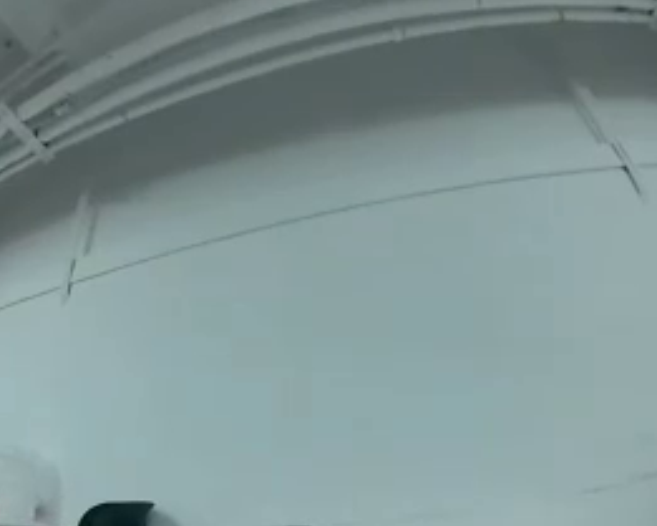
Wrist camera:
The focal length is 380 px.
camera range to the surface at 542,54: 174 cm
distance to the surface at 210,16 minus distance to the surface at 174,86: -21 cm
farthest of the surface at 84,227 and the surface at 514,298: the surface at 84,227
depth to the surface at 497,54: 179 cm
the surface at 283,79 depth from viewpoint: 204 cm
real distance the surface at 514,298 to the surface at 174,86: 154 cm
